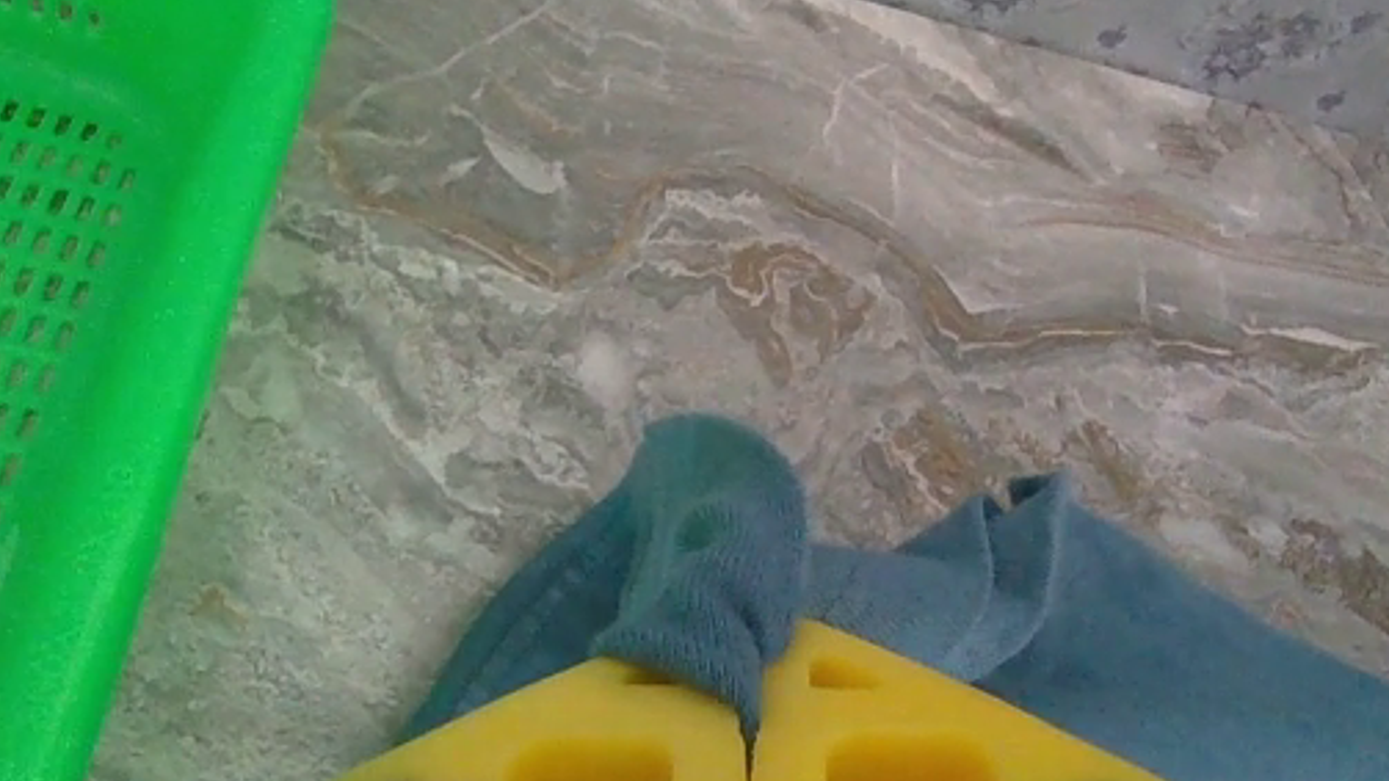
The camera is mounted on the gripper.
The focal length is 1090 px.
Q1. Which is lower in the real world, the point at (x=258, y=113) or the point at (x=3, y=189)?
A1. the point at (x=3, y=189)

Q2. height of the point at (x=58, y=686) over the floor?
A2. 101 millimeters

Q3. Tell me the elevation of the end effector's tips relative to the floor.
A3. 209 millimeters

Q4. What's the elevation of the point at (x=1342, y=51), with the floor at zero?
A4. 43 millimeters

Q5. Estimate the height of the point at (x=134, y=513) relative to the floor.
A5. 100 millimeters

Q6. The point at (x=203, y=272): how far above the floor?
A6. 99 millimeters

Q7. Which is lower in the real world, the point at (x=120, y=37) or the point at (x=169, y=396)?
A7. the point at (x=120, y=37)

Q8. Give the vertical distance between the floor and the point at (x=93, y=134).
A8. 0 millimeters

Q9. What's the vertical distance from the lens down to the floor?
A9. 301 millimeters

